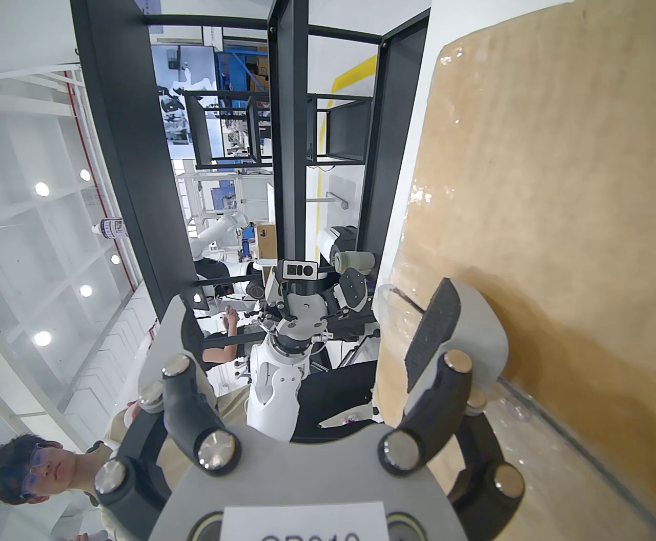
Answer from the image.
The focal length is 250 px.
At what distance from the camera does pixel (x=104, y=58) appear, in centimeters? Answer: About 36.1 centimeters.
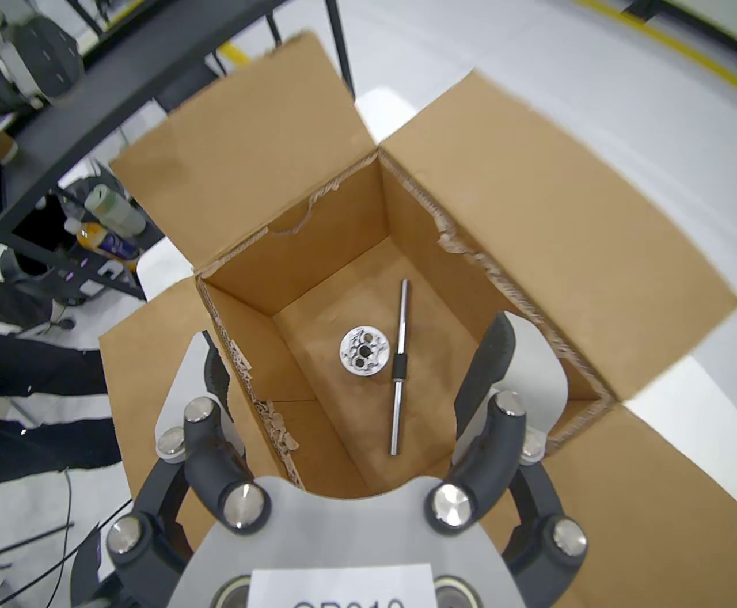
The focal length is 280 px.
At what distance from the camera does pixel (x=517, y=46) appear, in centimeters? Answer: About 130.6 centimeters.
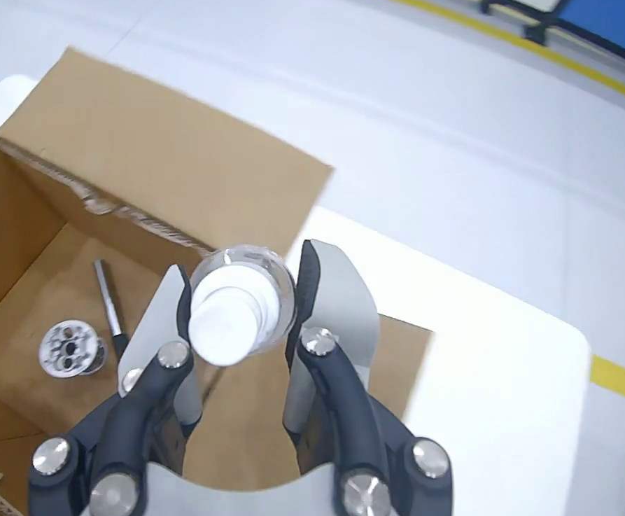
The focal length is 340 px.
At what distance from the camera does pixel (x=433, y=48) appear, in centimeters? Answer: About 171.3 centimeters.
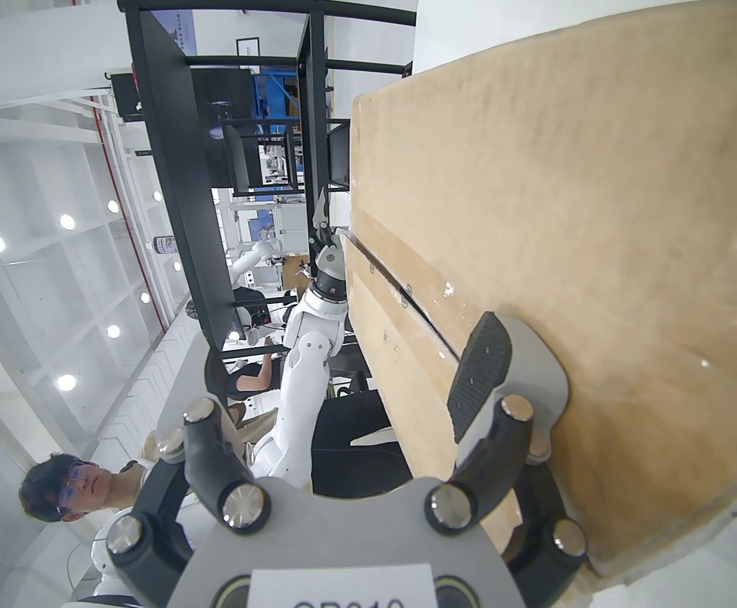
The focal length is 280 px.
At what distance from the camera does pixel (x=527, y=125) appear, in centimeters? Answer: About 7.9 centimeters.
